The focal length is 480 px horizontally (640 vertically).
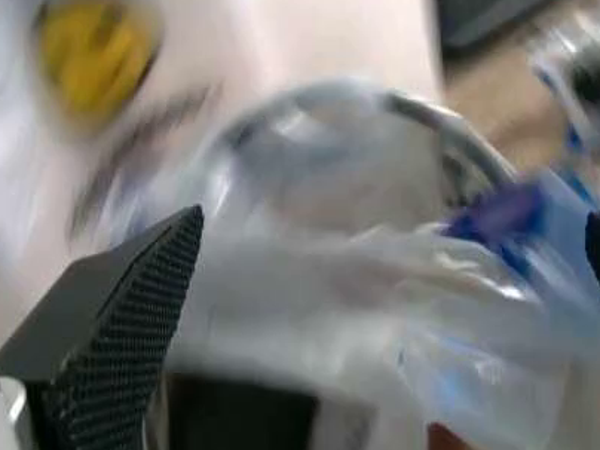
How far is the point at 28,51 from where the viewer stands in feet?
1.378

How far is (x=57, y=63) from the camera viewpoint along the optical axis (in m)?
0.431

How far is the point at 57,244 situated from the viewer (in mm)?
414

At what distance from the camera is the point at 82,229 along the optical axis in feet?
1.438

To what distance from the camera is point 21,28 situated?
416 millimetres

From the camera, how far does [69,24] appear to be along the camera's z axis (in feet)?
1.397

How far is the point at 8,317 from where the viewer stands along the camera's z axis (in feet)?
1.228
